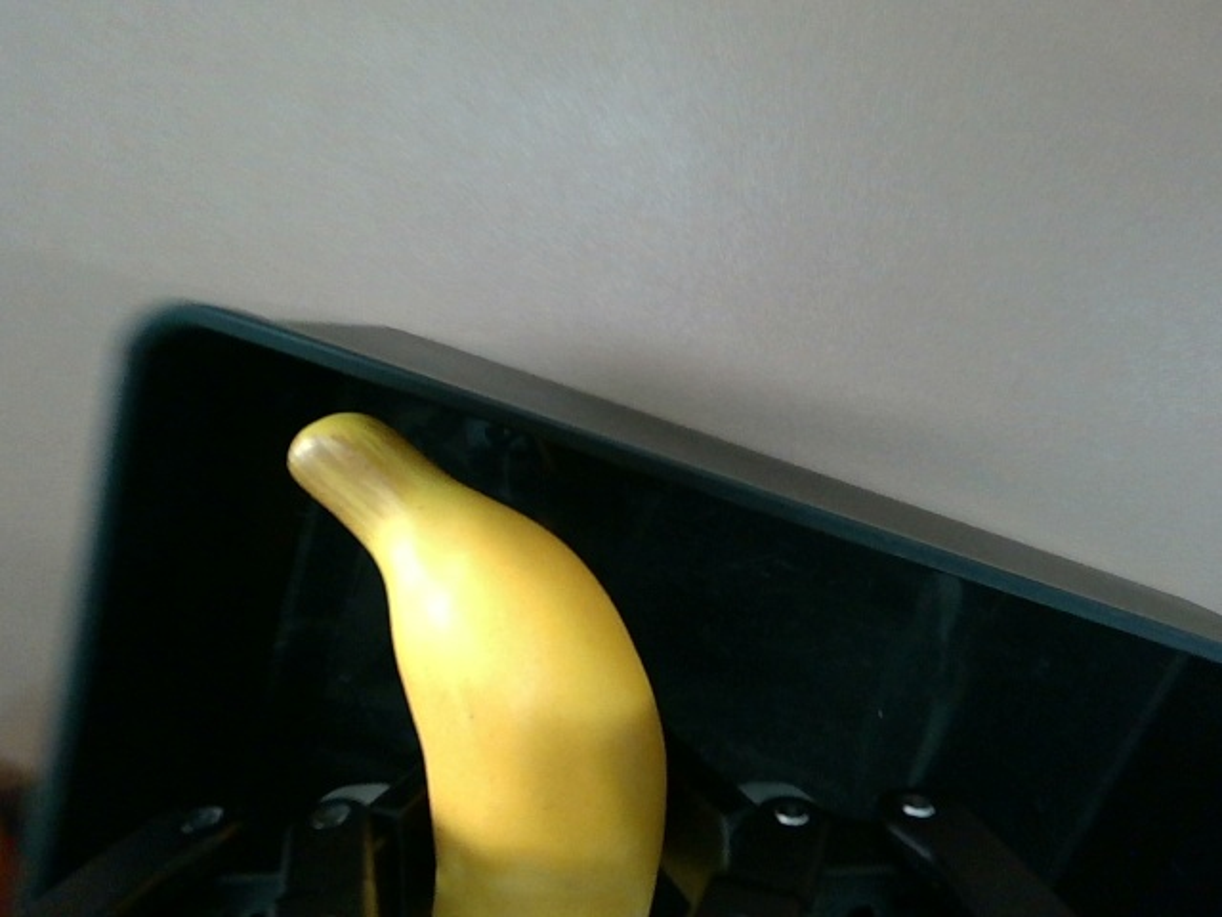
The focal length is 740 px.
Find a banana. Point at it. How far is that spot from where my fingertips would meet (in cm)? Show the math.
Where the fingertips would meet: at (570, 746), depth ≈ 16.4 cm
Banana: at (516, 688), depth ≈ 10.9 cm
Ahead = object depth - fingertip depth = 10.9 - 16.4 = -5.5 cm
Right of the fingertips ≈ -0.4 cm
Down from the fingertips ≈ -3.0 cm
Distance = √(ahead² + right² + down²) = √((-5.5)² + (-0.4)² + (-3.0)²) = 6.3 cm
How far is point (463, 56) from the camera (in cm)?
20.7
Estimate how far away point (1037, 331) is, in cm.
23.1
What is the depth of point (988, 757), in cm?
26.9
